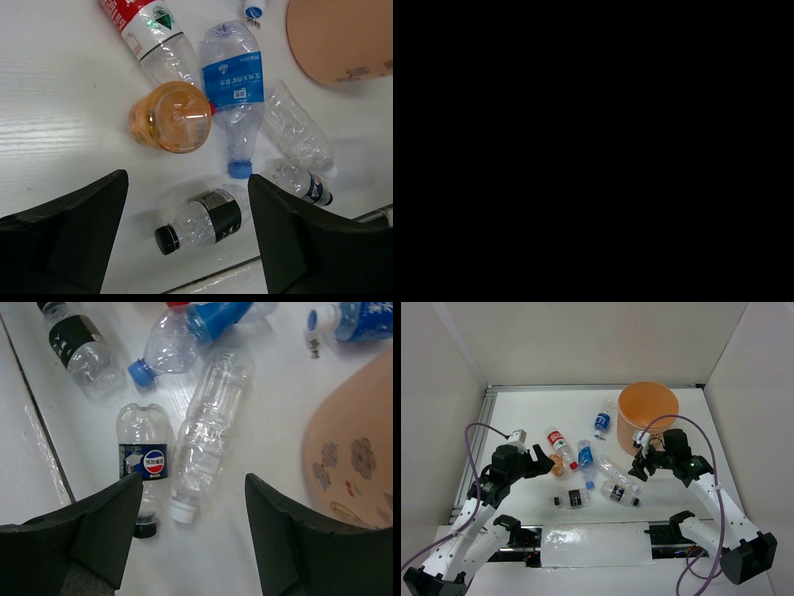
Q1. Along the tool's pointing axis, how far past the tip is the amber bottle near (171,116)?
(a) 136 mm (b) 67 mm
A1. b

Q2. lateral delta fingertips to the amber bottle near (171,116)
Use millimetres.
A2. 16 mm to the left.

